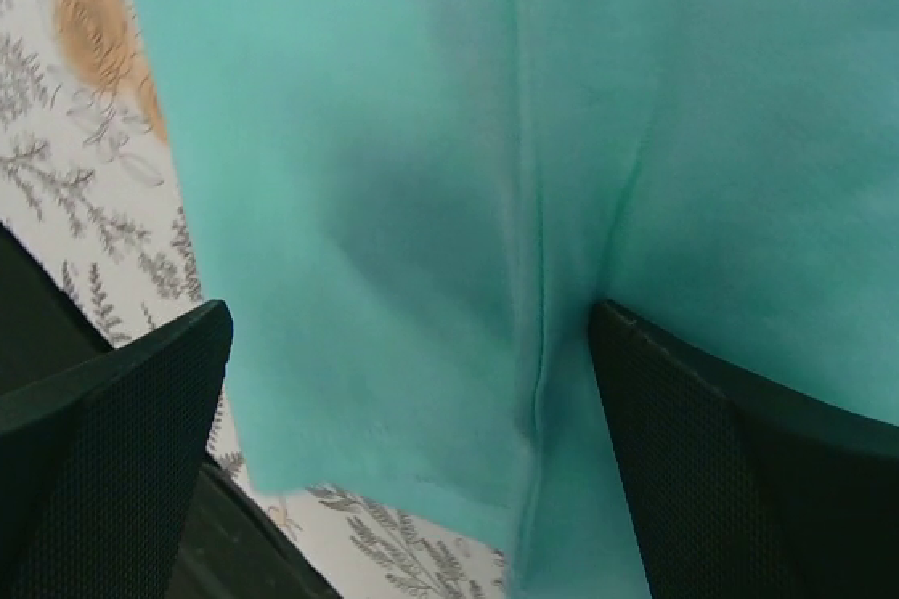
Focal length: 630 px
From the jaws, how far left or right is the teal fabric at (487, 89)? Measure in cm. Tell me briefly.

I'd say 1.8 cm to the right.

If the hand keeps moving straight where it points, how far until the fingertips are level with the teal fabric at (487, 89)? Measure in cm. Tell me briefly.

That'd be 3.7 cm.

